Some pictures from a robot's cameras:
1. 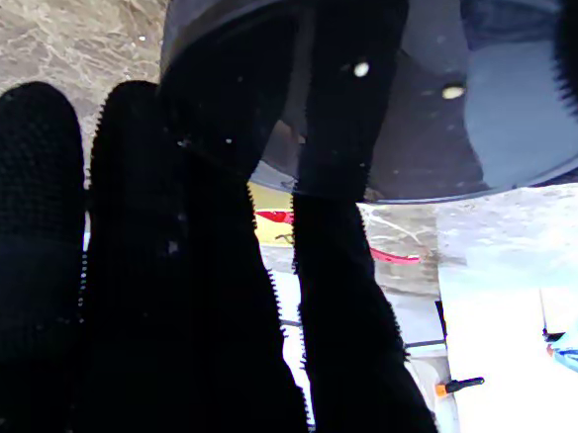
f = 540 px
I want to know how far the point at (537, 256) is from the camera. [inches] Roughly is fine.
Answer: I'd estimate 26 inches.
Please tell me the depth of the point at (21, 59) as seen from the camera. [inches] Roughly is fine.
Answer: Depth: 10 inches.
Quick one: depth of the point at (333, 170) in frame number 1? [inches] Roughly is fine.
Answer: Close to 5 inches.
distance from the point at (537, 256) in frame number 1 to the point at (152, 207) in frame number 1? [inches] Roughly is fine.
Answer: My estimate is 26 inches.
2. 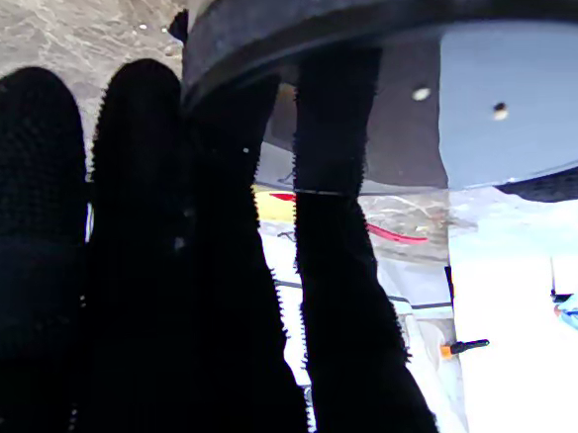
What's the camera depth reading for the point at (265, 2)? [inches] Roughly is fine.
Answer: Depth: 3 inches.
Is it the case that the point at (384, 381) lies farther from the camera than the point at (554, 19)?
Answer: yes
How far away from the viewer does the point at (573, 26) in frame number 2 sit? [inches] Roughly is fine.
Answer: It's 3 inches away.
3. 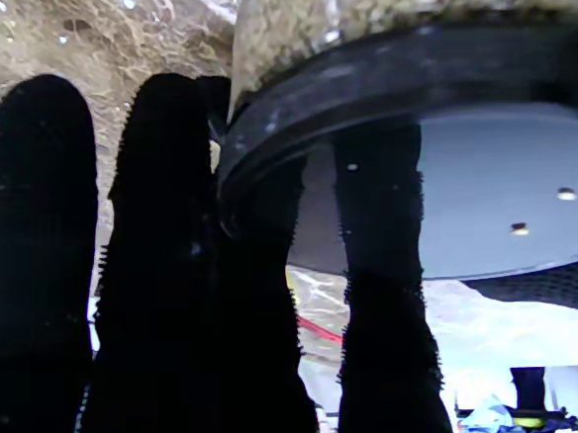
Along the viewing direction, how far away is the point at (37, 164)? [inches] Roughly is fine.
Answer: 4 inches.
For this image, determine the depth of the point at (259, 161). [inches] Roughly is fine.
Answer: Around 4 inches.
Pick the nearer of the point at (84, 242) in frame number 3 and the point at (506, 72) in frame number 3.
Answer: Pretty sure it's the point at (506, 72) in frame number 3.
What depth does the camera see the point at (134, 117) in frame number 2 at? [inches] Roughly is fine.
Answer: About 4 inches from the camera.
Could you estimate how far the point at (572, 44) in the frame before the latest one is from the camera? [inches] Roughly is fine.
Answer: It's about 3 inches away.
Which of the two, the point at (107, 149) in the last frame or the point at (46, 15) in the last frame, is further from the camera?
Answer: The farther one is the point at (107, 149) in the last frame.
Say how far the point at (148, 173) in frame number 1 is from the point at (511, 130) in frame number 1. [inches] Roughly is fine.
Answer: Somewhere around 3 inches.
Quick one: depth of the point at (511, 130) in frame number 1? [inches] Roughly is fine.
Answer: It's 4 inches away.
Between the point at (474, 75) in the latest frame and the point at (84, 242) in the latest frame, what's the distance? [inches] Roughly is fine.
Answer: Roughly 3 inches in a straight line.
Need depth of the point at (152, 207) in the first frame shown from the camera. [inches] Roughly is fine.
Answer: It's about 4 inches away.
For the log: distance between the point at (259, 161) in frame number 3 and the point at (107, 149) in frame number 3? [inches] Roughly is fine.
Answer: Just about 8 inches.
